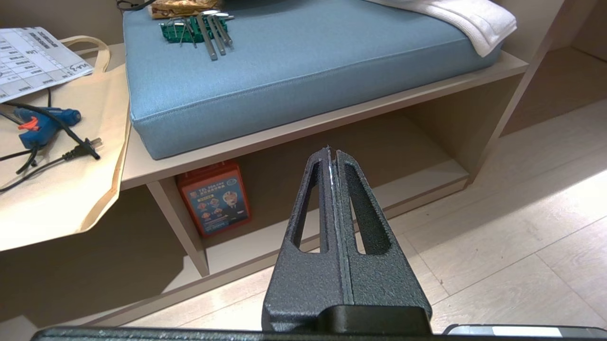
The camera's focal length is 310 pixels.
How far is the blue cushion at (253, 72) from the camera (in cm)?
55.5
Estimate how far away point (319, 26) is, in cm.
58.1
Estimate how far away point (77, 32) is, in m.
0.633
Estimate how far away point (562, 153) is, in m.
1.068
